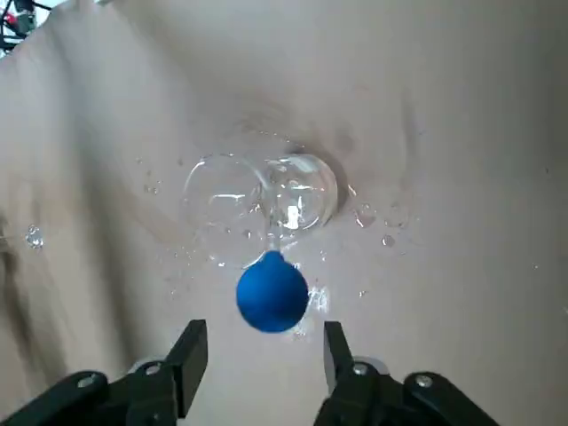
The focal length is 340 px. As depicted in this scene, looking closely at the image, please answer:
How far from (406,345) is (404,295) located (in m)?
0.051

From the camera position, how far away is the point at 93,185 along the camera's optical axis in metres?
0.570

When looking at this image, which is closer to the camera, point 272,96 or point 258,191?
point 272,96

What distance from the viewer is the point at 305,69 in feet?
1.107

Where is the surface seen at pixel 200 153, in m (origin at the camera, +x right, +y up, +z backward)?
(-0.106, 0.076, -0.430)

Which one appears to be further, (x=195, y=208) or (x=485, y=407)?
(x=195, y=208)

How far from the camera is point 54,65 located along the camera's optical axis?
1.880 ft

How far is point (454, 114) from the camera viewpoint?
277mm

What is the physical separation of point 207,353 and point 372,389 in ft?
0.263

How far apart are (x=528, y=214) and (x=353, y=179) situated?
14.3cm

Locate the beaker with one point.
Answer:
(306, 193)

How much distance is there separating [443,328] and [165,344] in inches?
16.35

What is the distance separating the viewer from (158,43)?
43.7cm

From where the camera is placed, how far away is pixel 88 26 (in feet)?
1.665

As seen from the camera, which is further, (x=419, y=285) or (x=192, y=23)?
(x=192, y=23)

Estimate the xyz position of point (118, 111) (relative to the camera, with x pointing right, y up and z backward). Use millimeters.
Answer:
(-245, 152, -503)

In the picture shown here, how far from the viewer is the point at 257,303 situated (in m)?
0.153

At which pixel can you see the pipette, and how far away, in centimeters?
(272, 294), 15.3 centimeters

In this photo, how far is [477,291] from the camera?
0.290m
